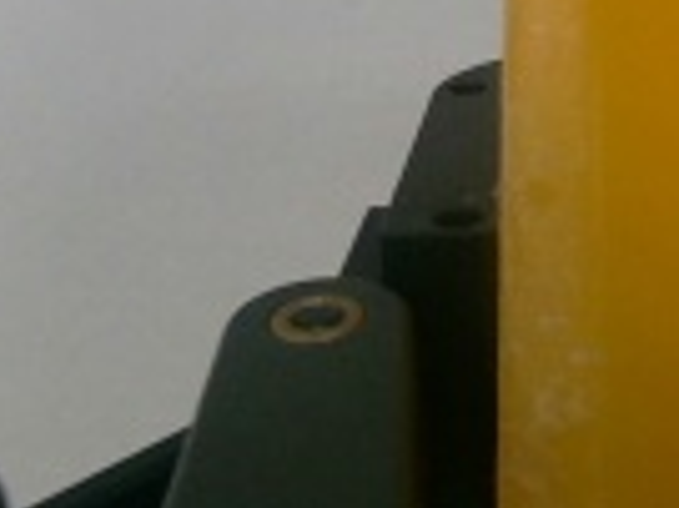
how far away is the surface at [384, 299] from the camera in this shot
It's about 8.3 centimetres away.

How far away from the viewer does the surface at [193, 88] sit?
It's 19.3 centimetres away.

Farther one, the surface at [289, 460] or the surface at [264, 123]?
The surface at [264, 123] is the more distant one.

